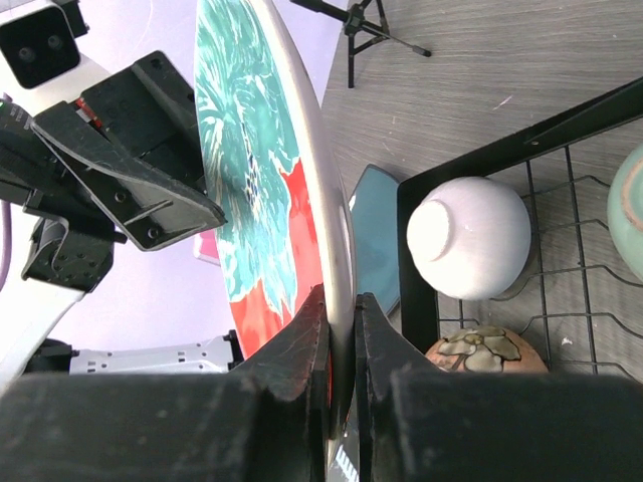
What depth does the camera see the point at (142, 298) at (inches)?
The point at (142, 298) sits about 34 inches away.
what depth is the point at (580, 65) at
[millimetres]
361 millimetres from the camera.
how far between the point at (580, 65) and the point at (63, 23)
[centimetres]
I get 39 centimetres.
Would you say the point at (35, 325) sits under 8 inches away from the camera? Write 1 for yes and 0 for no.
0
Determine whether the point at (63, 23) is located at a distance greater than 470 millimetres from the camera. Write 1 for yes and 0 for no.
0
